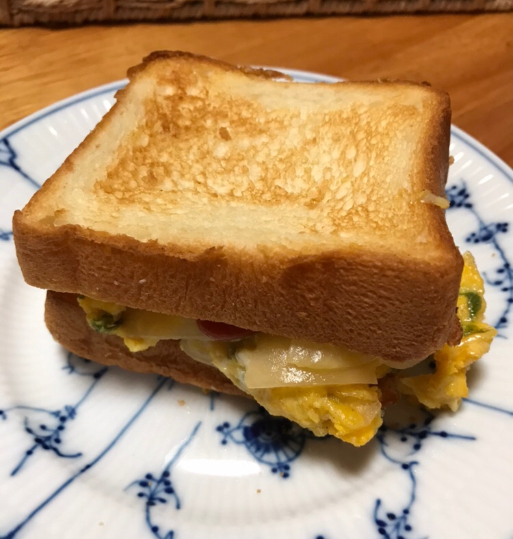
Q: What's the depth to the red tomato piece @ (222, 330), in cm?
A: Seen from the camera, the red tomato piece @ (222, 330) lies at a depth of 22.8 centimetres.
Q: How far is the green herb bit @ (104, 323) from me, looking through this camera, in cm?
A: From the viewpoint of this photo, the green herb bit @ (104, 323) is 23.3 centimetres away.
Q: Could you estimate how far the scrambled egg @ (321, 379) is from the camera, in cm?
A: The camera is separated from the scrambled egg @ (321, 379) by 22.1 centimetres.
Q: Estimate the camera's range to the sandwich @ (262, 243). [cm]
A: The distance between the lens and the sandwich @ (262, 243) is 21.6 centimetres.
